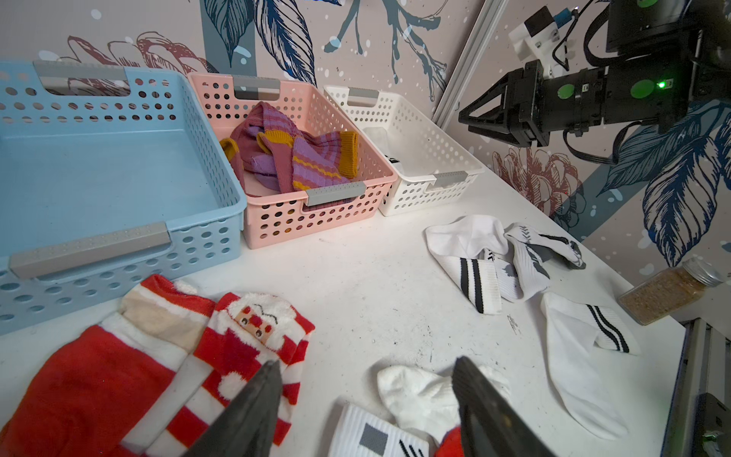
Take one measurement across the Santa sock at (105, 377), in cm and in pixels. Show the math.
Real span: about 7.6 cm
Opposite edges: (64, 346), (147, 409)
Span in pixels = sqrt((147 - 64)^2 + (409 - 346)^2) = 104 px
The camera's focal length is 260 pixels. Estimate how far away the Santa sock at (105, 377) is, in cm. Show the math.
Depth = focal length * real span / span in pixels = 260 * 7.6 / 104 = 19.0 cm
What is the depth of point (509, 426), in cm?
6.4
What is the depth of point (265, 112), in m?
0.418
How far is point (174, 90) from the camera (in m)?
0.380
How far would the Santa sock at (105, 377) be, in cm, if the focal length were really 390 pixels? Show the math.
Depth = focal length * real span / span in pixels = 390 * 7.6 / 104 = 28.5 cm
